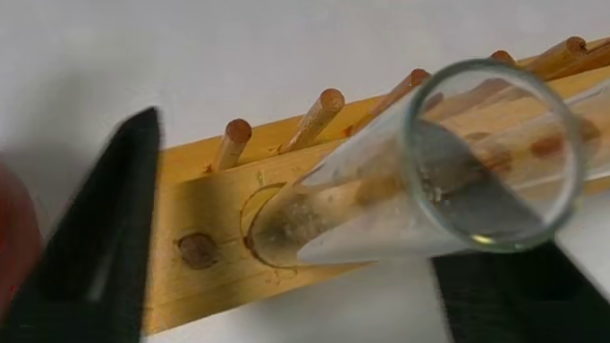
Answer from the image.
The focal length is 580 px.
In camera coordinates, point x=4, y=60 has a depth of twenty-three centimetres.
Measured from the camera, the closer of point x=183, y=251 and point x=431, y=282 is point x=183, y=251.
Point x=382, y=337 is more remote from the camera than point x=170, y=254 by ten centimetres.
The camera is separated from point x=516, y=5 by twenty-nine centimetres.
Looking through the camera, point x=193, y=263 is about fourteen centimetres away.
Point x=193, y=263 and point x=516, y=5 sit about twenty-three centimetres from each other.
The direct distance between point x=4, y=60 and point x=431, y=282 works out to twenty centimetres.
